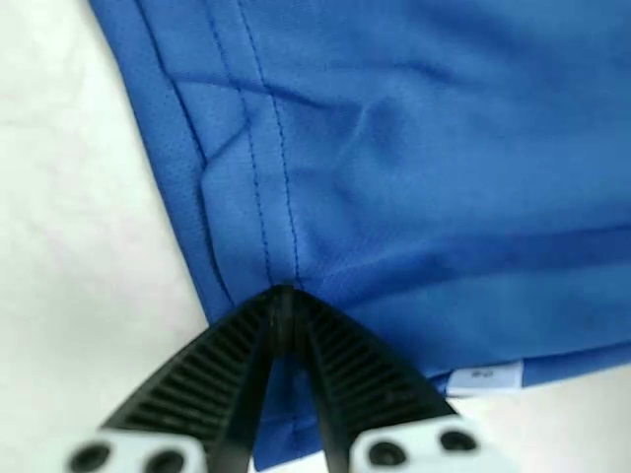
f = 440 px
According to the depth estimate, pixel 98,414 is 5.6 inches from the camera.
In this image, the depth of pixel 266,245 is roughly 4.8 inches.
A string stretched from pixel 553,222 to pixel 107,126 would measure 5.0 inches.
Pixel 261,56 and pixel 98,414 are 4.7 inches apart.
